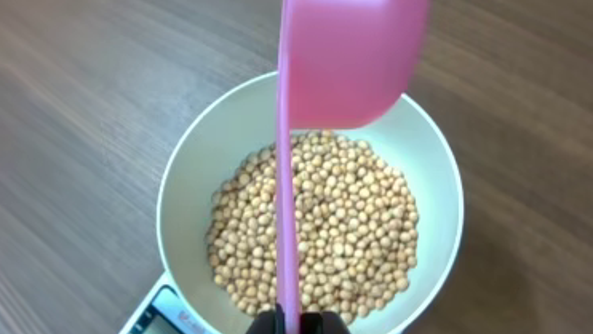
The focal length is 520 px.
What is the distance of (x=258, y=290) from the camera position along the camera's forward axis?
31.2cm

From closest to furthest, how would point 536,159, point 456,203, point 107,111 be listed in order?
point 456,203
point 536,159
point 107,111

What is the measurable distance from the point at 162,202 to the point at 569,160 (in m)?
0.28

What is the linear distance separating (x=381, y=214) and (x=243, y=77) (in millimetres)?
186

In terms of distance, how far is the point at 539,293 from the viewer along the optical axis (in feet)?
1.11

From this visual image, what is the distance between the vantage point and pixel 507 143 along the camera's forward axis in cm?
38.1

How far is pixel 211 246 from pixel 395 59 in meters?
0.24

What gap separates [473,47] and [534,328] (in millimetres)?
218

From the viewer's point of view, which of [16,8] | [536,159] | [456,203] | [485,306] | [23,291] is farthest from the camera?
[16,8]

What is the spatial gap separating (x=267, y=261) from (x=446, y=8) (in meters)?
0.27

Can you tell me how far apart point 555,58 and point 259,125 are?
243 millimetres

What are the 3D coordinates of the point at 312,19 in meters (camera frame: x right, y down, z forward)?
(0.003, -0.032, 0.111)

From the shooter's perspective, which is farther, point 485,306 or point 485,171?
point 485,171

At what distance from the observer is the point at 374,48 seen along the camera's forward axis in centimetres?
11.5

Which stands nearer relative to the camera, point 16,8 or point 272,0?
point 272,0

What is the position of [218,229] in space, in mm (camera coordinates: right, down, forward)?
(-50, 39, 332)

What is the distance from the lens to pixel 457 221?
0.864 ft

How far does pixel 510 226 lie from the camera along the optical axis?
358 mm

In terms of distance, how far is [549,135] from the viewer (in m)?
0.38

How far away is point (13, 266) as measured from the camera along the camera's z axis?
1.337 feet

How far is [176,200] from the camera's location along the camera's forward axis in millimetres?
307

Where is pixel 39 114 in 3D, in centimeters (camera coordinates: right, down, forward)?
(-23.0, -4.7, 46.2)

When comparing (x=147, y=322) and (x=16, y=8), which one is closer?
(x=147, y=322)
